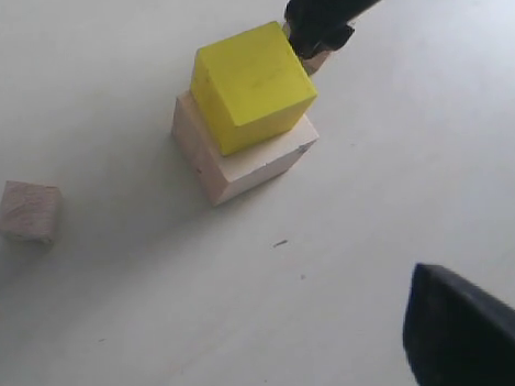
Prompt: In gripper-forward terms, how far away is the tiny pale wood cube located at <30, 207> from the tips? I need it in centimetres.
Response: 26.5 centimetres.

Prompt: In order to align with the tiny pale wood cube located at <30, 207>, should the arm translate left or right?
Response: Left.

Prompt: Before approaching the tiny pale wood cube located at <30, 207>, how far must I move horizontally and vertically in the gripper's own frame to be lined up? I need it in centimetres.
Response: Left: 12.5 centimetres, down: 10.6 centimetres.

